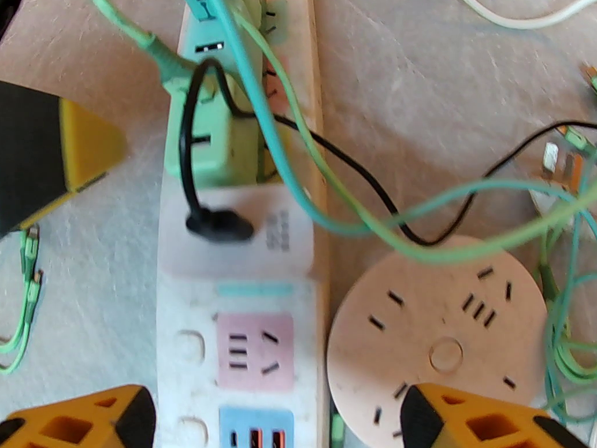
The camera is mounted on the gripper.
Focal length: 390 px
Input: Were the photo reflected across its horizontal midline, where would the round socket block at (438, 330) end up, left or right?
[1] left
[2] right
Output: [2] right
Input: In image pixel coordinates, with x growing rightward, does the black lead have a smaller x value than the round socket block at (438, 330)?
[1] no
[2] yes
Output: [2] yes
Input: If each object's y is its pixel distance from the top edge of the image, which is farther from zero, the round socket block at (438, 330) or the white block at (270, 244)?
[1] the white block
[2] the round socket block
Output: [2] the round socket block
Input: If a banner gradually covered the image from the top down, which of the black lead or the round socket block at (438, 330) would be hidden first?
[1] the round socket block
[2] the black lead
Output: [2] the black lead
